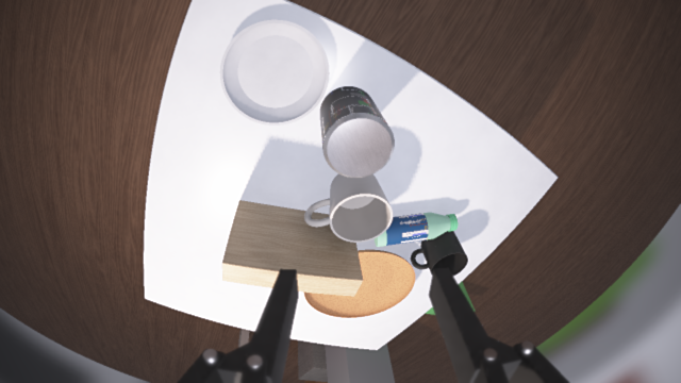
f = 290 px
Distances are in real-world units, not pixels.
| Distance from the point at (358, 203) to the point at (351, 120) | 211 mm |
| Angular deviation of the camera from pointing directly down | 36° |
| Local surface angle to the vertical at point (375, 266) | 90° |
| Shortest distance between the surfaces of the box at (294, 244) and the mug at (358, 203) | 14 mm |
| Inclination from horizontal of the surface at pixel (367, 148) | 0° |
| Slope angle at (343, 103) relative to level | 90° |
